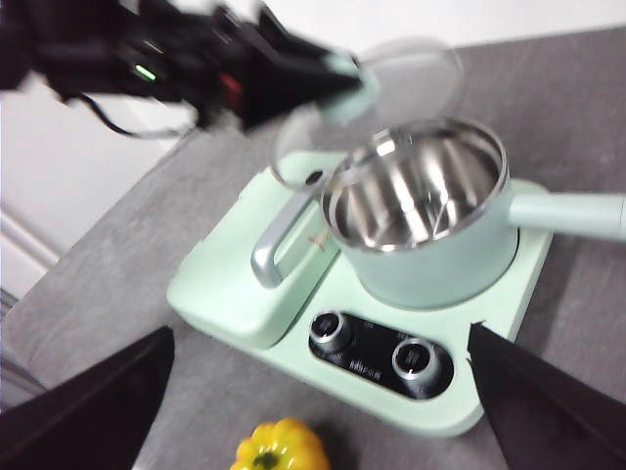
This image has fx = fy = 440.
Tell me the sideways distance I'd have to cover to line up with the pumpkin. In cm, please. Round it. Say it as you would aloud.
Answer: Left by three centimetres
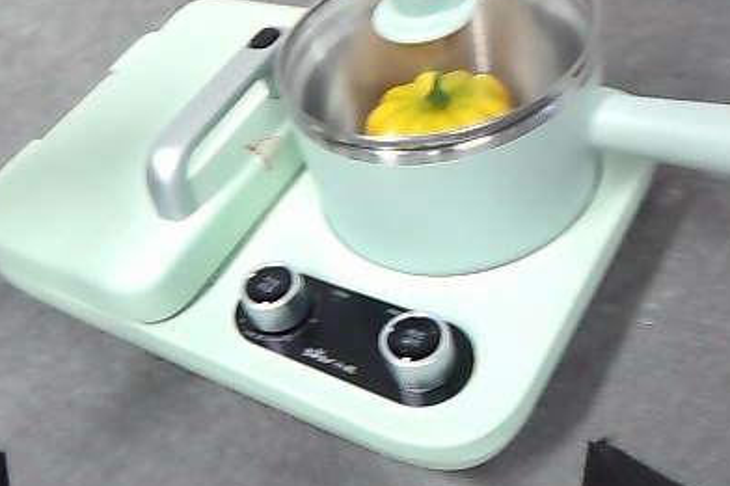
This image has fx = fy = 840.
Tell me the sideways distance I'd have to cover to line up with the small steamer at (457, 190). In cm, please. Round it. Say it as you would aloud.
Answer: Right by eight centimetres
